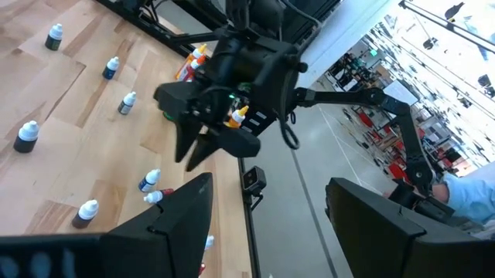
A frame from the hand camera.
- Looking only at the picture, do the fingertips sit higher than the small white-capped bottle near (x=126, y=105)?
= no
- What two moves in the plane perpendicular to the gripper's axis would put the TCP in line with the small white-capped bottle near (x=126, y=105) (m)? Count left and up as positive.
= 0.225, -0.033
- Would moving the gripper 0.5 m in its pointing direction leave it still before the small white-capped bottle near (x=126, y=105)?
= no
